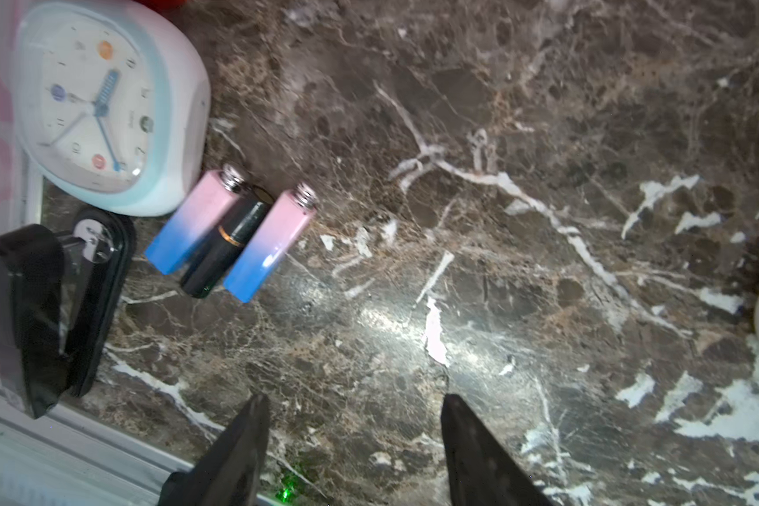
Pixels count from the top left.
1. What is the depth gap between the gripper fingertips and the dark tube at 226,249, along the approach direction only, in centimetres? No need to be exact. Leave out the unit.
9
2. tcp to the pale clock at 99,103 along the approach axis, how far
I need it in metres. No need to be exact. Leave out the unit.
0.10
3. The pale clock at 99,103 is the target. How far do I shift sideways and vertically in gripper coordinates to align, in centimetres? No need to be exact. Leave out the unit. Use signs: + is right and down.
-13, -8
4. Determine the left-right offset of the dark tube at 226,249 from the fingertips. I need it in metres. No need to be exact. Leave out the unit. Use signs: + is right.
-0.08
